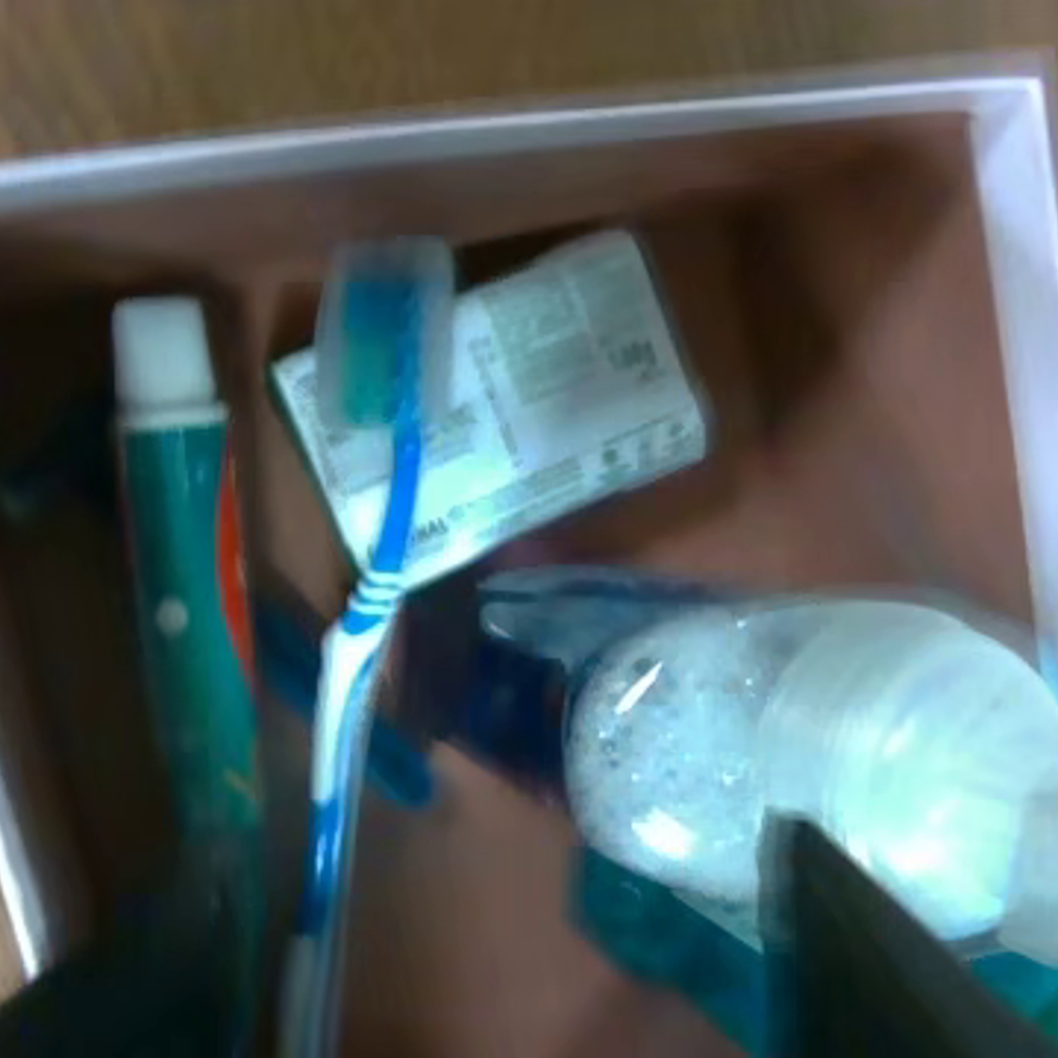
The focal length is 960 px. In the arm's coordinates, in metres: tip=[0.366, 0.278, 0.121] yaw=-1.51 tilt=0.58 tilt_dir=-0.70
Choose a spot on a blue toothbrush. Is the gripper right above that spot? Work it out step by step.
Blue toothbrush: at (383, 333)
Going straight down, the gripper lands at: (260, 685)
Error right in the picture ≈ 0.028 m
Error up in the picture ≈ 0.075 m
Picture right, in the arm's axes = (cos(yaw), sin(yaw)) = (cos(-1.51), sin(-1.51)) = (0.061, -0.998)
Picture up, in the arm's axes = (-sin(yaw), cos(yaw)) = (0.998, 0.061)
Move = error right · picture right + error up · picture up = 0.028 · (0.061, -0.998) + 0.075 · (0.998, 0.061) = (0.077, -0.023) m
Goal = tip + move = (0.366, 0.278) + (0.077, -0.023) = (0.443, 0.255) m
Distance to move = √(0.077² + (-0.023)²) = 0.080 m
Lined up (within 0.02 m)? 0.080 ≥ 0.02, so no
